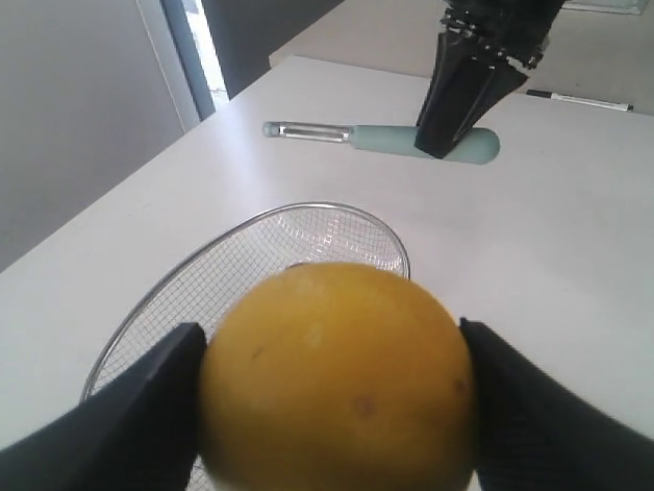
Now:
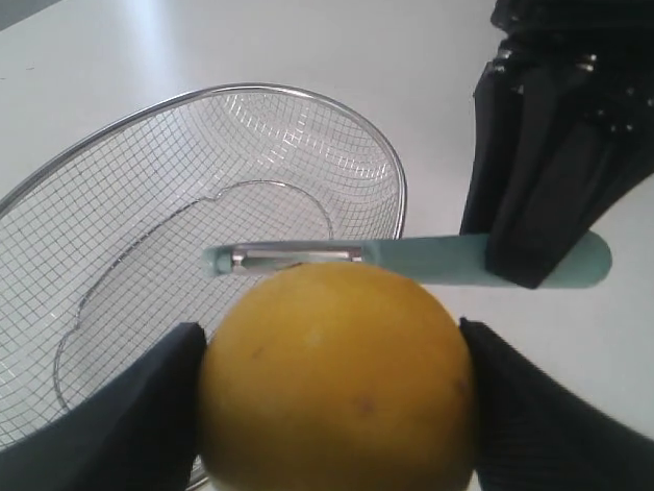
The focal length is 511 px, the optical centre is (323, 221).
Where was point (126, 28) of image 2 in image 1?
[209, 164]
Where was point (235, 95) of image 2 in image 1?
[282, 214]
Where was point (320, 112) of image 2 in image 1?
[343, 218]
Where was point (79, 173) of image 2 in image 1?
[179, 285]
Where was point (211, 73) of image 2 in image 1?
[271, 191]
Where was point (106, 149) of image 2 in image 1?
[199, 264]
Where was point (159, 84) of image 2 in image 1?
[234, 206]
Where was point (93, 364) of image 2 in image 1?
hidden
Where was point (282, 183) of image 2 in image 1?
hidden
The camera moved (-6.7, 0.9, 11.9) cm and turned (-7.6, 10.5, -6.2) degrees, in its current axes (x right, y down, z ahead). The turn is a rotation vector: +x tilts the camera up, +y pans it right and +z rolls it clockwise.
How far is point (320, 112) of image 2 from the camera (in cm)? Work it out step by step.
Match in image 1: (343, 218)
Lens distortion: small
With the camera's turn undone = (343, 218) rotated by (7.6, -10.5, 6.2) degrees = (253, 146)
Shift in x = 253 - 320 = -67 px
Pixels from centre = 253 - 323 = -70 px
Depth = (focal length * move right - pixels from centre * move ahead) / shift = (511 * (-6.7) - (-70) * 11.9) / (-67) = (-3423.7 - (-833)) / (-67) = -2590.7 / (-67) = 38.7 cm
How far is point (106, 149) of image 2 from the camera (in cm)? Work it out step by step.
Match in image 1: (199, 264)
Lens distortion: small
With the camera's turn undone = (199, 264) rotated by (7.6, -10.5, 6.2) degrees = (94, 177)
Shift in y = 177 - 149 = 28 px
Pixels from centre = 177 - 221 = -44 px
Depth = (focal length * move down - pixels from centre * move ahead) / shift = (511 * 0.9 - (-44) * 11.9) / 28 = (459.9 - (-523.6)) / 28 = 983.5 / 28 = 35.1 cm
